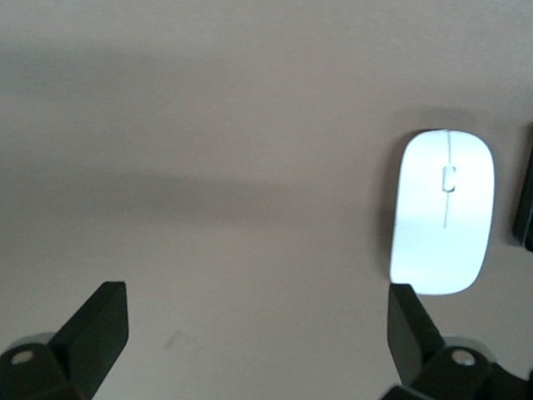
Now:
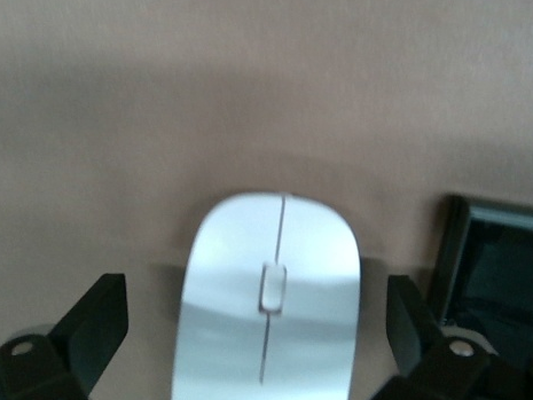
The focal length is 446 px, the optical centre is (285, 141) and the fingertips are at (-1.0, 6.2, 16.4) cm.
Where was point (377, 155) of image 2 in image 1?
[495, 104]
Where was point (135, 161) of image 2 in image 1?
[358, 121]
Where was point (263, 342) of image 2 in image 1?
[445, 207]
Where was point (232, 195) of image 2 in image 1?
[417, 134]
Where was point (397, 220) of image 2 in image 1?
[507, 138]
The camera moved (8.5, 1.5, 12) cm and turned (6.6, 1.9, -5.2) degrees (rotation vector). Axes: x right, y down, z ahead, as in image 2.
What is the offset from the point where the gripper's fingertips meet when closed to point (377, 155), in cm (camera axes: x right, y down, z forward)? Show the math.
Same point in image 1: (495, 104)
Lens distortion: small
With the camera's turn undone = (495, 104) rotated by (-6.6, -1.9, 5.2) degrees = (477, 174)
Shift in x = 477 − 377 = 100 px
Pixels from centre = 477 − 285 = 192 px
Depth = (focal length × move right − pixels from centre × move ahead) ÷ shift = (446 × 8.5 − 192 × 12) ÷ 100 = (3791 − 2304) ÷ 100 = 1487 ÷ 100 = 14.9 cm
Right of the camera = (x − centre x) × depth ÷ focal length = (377 − 285) × 14.9 ÷ 446 = 3.1 cm
Down from the camera = (y − centre y) × depth ÷ focal length = (155 − 141) × 14.9 ÷ 446 = 0.5 cm
Offset = (right, down, depth) − fingertips = (3.1, 0.5, 14.9) − (-1.0, 6.2, 16.4) = (4.1, -5.7, -1.5) cm
If I closed now, would that point be between the fingertips? no
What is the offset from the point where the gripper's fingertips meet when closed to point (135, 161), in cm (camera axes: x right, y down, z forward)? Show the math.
Same point in image 1: (358, 121)
Lens distortion: small
With the camera's turn undone = (358, 121) rotated by (-6.6, -1.9, 5.2) degrees = (342, 178)
Shift in x = 342 − 135 = 207 px
Pixels from centre = 342 − 285 = 57 px
Depth = (focal length × move right − pixels from centre × move ahead) ÷ shift = (446 × 8.5 − 57 × 12) ÷ 207 = (3791 − 684) ÷ 207 = 3107 ÷ 207 = 15.0 cm
Right of the camera = (x − centre x) × depth ÷ focal length = (135 − 285) × 15.0 ÷ 446 = -5.0 cm
Down from the camera = (y − centre y) × depth ÷ focal length = (161 − 141) × 15.0 ÷ 446 = 0.7 cm
Offset = (right, down, depth) − fingertips = (-5.0, 0.7, 15.0) − (-1.0, 6.2, 16.4) = (-4.0, -5.5, -1.4) cm
If I closed now, would that point be between the fingertips? no
